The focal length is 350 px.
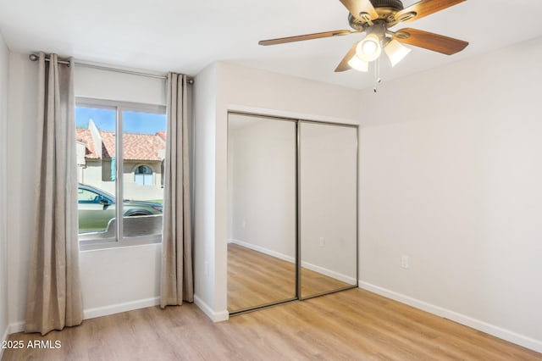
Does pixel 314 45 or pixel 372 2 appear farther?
pixel 314 45

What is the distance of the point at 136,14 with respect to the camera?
2361 millimetres

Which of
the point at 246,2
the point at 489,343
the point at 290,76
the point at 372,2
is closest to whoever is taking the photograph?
the point at 372,2

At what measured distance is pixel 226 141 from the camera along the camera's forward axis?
10.9 ft

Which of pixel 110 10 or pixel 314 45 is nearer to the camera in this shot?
pixel 110 10

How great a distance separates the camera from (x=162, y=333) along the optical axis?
3.02 metres

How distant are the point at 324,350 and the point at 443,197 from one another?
1.85m

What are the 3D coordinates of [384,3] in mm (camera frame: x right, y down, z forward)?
(557, -863, 1695)

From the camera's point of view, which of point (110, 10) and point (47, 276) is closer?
point (110, 10)

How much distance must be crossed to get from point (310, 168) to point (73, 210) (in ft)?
7.91

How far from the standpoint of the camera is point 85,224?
346 cm

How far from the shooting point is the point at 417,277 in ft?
11.9

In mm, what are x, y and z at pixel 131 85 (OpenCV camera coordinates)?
(-1425, -975, 3549)

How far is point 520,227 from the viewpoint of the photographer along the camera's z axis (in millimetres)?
2846

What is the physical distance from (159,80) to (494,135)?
10.7 feet

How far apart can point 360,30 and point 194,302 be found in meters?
3.07

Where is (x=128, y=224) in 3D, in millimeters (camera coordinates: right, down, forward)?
(-1498, 458, 3641)

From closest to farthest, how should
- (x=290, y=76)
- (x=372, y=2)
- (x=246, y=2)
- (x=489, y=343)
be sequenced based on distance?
(x=372, y=2) < (x=246, y=2) < (x=489, y=343) < (x=290, y=76)

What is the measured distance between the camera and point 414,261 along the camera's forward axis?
11.9 feet

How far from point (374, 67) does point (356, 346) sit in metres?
2.59

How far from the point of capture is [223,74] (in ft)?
10.8

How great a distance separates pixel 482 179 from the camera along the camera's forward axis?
10.2 ft

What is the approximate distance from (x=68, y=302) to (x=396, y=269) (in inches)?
129
